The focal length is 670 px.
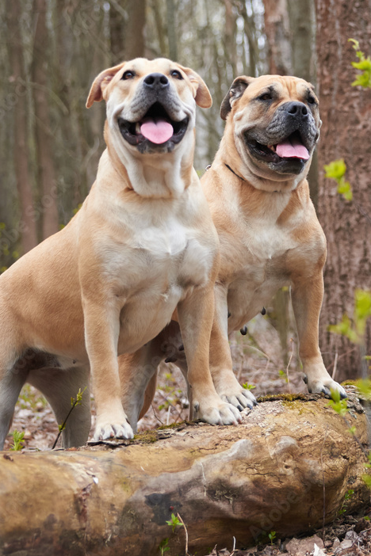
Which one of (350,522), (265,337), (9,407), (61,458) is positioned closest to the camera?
(61,458)

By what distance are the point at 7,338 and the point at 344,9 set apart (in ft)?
11.9

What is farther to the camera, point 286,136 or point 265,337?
point 265,337

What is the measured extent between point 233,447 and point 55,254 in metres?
1.51

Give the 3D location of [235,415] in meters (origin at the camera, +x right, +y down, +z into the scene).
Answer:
(0.24, 0.66, 3.25)

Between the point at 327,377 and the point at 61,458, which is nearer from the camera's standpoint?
the point at 61,458

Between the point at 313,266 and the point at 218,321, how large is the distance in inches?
24.9

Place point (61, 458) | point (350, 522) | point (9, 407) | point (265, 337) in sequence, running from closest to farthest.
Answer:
point (61, 458) → point (350, 522) → point (9, 407) → point (265, 337)

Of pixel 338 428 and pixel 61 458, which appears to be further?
pixel 338 428

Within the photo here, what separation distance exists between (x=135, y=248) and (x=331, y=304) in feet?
8.50

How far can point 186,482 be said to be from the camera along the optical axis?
2.76 meters

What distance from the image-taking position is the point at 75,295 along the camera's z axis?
3552 millimetres

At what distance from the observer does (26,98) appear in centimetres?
1329

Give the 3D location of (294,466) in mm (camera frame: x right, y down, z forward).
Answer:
(486, 842, 2993)

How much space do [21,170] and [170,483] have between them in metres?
9.11

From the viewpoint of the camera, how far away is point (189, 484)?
2.77m

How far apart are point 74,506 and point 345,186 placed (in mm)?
1470

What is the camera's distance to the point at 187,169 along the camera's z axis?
11.2ft

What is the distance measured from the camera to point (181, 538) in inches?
107

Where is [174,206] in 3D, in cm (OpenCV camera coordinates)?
(-5, -36, 336)

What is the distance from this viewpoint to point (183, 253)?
10.8ft

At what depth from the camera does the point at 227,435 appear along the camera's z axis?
3.05 metres

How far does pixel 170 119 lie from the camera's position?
337 cm
